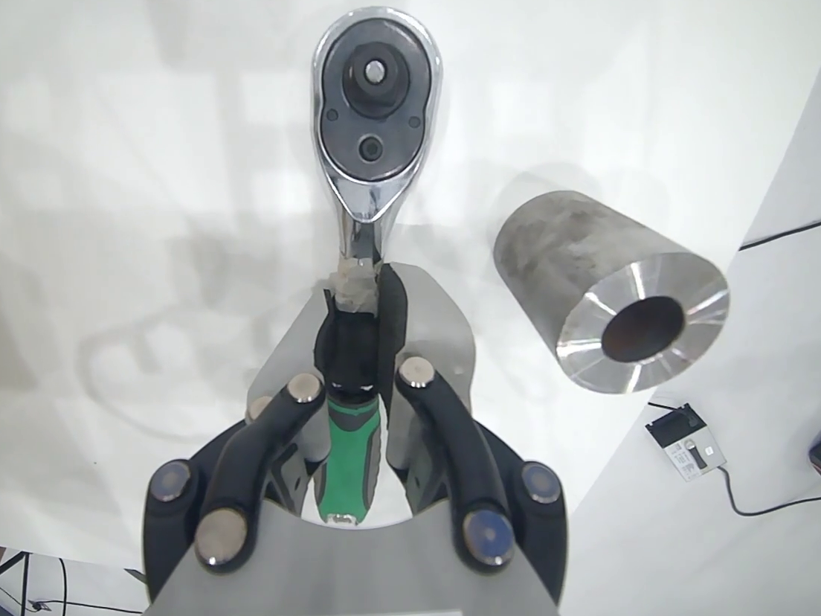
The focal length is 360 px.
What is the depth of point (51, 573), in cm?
127.8
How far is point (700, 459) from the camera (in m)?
0.92
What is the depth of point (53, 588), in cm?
132.5
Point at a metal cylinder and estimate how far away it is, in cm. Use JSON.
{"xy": [625, 306], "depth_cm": 8.0}
